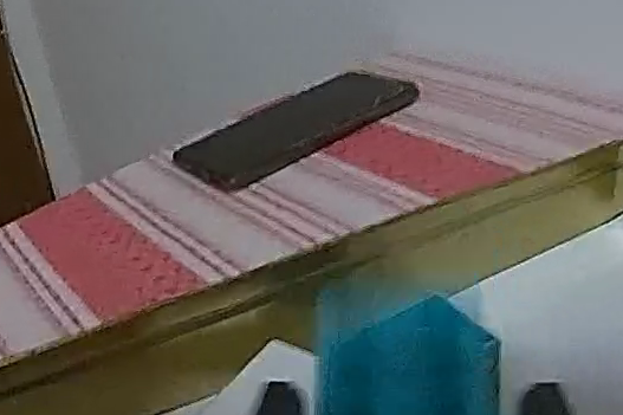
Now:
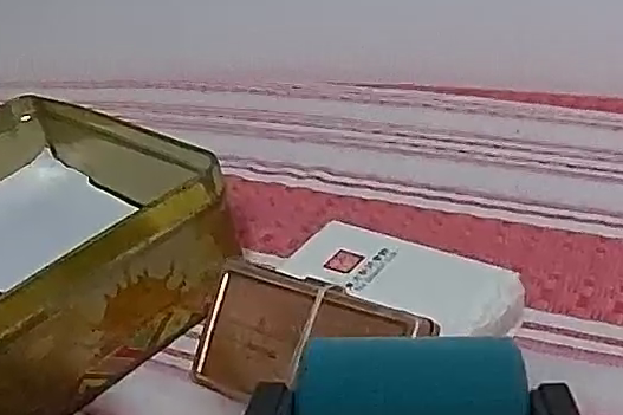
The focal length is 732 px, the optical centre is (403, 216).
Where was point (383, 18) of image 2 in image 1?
out of view
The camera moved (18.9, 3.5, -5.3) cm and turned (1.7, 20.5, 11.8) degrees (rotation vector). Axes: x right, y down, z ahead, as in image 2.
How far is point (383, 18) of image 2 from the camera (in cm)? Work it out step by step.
Same point in image 1: out of view, so can't triangulate
Estimated depth ≈ 43.1 cm
